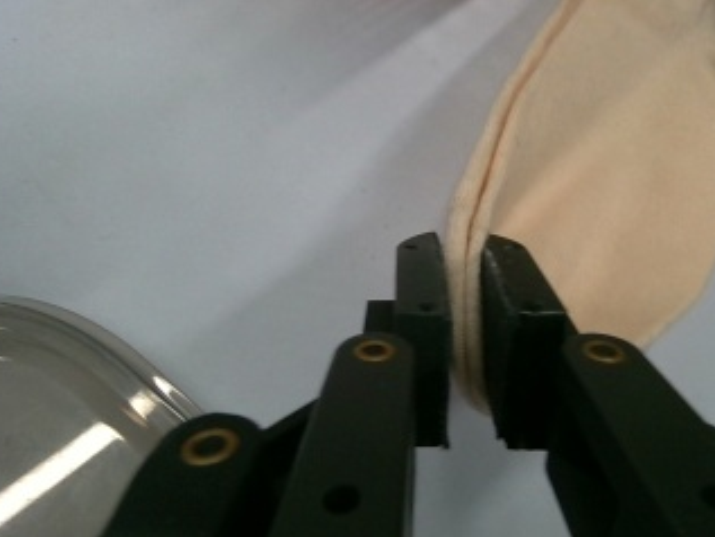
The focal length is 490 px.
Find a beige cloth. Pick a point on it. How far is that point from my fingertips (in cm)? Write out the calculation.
Where the fingertips would meet: pixel (452, 296), depth ≈ 11.2 cm
Beige cloth: pixel (652, 104), depth ≈ 16.4 cm
Forward = object depth − fingertip depth = 16.4 − 11.2 = 5.2 cm
Right of the fingertips ≈ 7.3 cm
Down from the fingertips ≈ -6.2 cm
Total distance = √(forward² + right² + down²) = √(5.2² + 7.3² + (-6.2)²) = 10.9 cm
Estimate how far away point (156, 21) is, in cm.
13.3
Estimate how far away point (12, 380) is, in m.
0.092
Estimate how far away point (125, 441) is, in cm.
9.3
